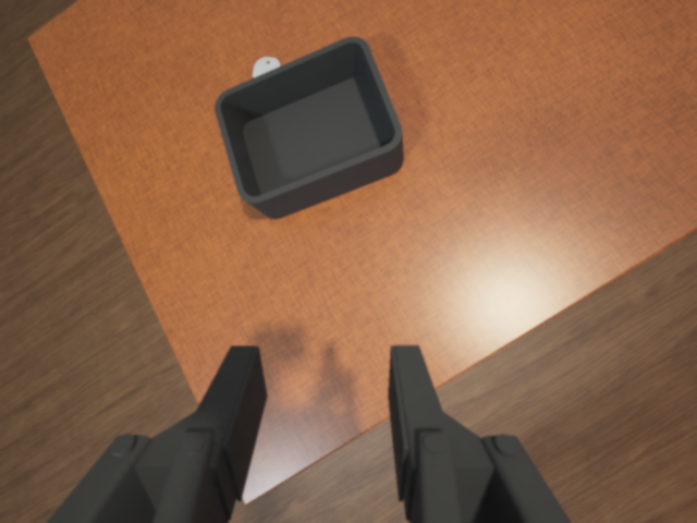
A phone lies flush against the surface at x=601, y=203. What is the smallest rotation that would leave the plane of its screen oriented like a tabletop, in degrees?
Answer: 0°
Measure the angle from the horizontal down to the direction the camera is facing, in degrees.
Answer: 76°
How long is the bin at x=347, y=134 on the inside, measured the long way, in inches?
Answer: 5 inches
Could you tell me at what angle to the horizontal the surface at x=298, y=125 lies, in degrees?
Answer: 0°
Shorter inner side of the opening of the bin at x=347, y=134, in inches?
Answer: 4 inches
